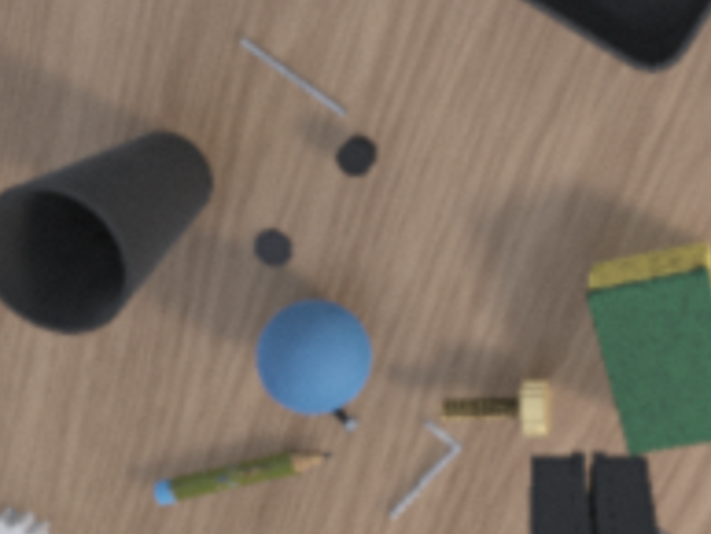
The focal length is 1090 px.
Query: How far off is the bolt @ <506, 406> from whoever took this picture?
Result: 0.544 metres.
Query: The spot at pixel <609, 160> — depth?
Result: 0.497 metres.
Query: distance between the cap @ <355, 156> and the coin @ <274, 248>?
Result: 0.073 metres.
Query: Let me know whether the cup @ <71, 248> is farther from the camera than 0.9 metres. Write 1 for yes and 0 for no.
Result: 0
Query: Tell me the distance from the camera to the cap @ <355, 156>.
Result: 0.518 metres.
